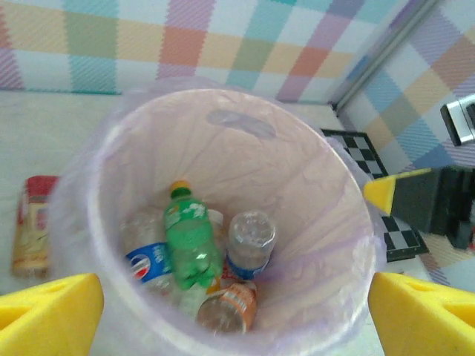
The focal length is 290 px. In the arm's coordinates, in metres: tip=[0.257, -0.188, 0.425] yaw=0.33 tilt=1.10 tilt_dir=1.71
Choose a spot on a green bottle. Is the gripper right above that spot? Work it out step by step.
Green bottle: at (188, 245)
Going straight down, the gripper lands at: (170, 334)
Gap right in the picture ~ 0.032 m
Gap up in the picture ~ 0.109 m
Picture right, in the arm's axes = (cos(yaw), sin(yaw)) = (cos(0.33), sin(0.33)) = (0.946, 0.324)
Picture up, in the arm's axes = (-sin(yaw), cos(yaw)) = (-0.324, 0.946)
Move = gap right * picture right + gap up * picture up = 0.032 * (0.946, 0.324) + 0.109 * (-0.324, 0.946) = (-0.005, 0.113) m
New position = tip + move = (0.257, -0.188) + (-0.005, 0.113) = (0.252, -0.075) m
Distance to move = sqrt((-0.005)**2 + 0.113**2) = 0.113 m
Lined up (within 0.02 m)? 0.113 >= 0.02, so no
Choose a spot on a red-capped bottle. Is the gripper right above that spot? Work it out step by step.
Red-capped bottle: at (32, 226)
Going straight down, the gripper lands at: (170, 334)
Gap right in the picture ~ -0.164 m
Gap up in the picture ~ 0.151 m
Picture right, in the arm's axes = (cos(yaw), sin(yaw)) = (cos(0.33), sin(0.33)) = (0.946, 0.324)
Picture up, in the arm's axes = (-sin(yaw), cos(yaw)) = (-0.324, 0.946)
Move = gap right * picture right + gap up * picture up = -0.164 * (0.946, 0.324) + 0.151 * (-0.324, 0.946) = (-0.204, 0.090) m
New position = tip + move = (0.257, -0.188) + (-0.204, 0.090) = (0.053, -0.098) m
Distance to move = sqrt((-0.204)**2 + 0.090**2) = 0.223 m
Lined up (within 0.02 m)? 0.223 >= 0.02, so no
